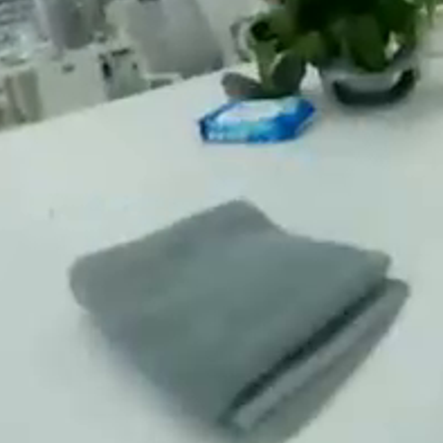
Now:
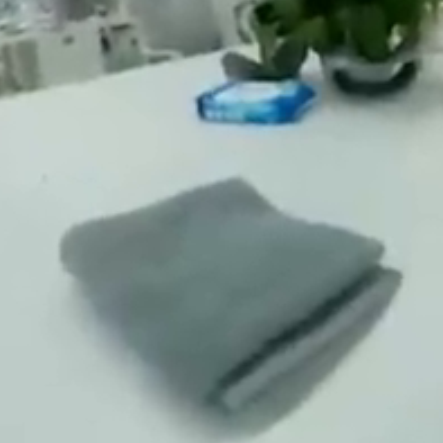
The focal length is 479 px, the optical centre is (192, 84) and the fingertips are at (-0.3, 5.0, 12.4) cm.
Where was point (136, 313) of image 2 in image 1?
[145, 339]
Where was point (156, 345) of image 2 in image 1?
[165, 368]
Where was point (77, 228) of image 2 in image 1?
[84, 258]
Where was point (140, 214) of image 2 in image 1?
[146, 241]
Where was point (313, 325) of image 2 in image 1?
[319, 344]
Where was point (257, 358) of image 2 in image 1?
[266, 378]
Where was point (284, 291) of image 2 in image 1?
[291, 310]
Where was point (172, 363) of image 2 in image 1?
[181, 385]
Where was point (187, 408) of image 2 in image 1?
[199, 429]
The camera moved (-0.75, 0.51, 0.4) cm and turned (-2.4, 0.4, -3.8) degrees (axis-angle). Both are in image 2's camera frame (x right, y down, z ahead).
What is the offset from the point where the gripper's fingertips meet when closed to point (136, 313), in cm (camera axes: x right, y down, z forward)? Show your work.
Match in image 1: (145, 339)
Lens distortion: too large to triangulate
Estimated depth ≈ 26.7 cm
Right of the camera ≈ -3.4 cm
Down from the camera ≈ 14.0 cm
Offset = (right, down, depth) − fingertips = (-3.4, 14.0, 26.7) − (-0.3, 5.0, 12.4) = (-3.1, 9.0, 14.3) cm
Is that point where the fingertips would close? no
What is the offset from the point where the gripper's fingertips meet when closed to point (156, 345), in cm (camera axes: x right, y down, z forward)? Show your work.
Match in image 1: (165, 368)
Lens distortion: too large to triangulate
Estimated depth ≈ 24.3 cm
Right of the camera ≈ -2.0 cm
Down from the camera ≈ 14.8 cm
Offset = (right, down, depth) − fingertips = (-2.0, 14.8, 24.3) − (-0.3, 5.0, 12.4) = (-1.7, 9.8, 11.9) cm
Is that point where the fingertips would close? no
